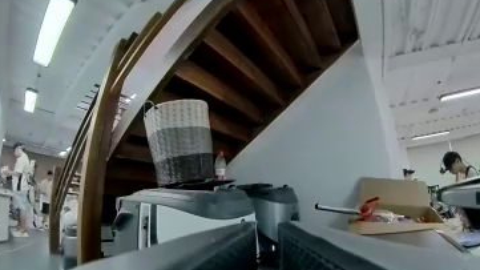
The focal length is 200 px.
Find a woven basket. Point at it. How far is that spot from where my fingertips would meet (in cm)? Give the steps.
Where the fingertips would meet: at (277, 220), depth ≈ 11.0 cm
Woven basket: at (181, 140), depth ≈ 97.2 cm
Ahead = object depth - fingertip depth = 97.2 - 11.0 = 86.2 cm
Right of the fingertips ≈ -42.6 cm
Down from the fingertips ≈ 0.9 cm
Straight-line distance = √(ahead² + right² + down²) = √(86.2² + (-42.6)² + 0.9²) = 96.2 cm
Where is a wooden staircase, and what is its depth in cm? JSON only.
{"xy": [108, 137], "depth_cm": 132.9}
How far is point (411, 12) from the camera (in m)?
1.619
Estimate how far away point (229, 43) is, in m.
1.337
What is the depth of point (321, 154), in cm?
190.2
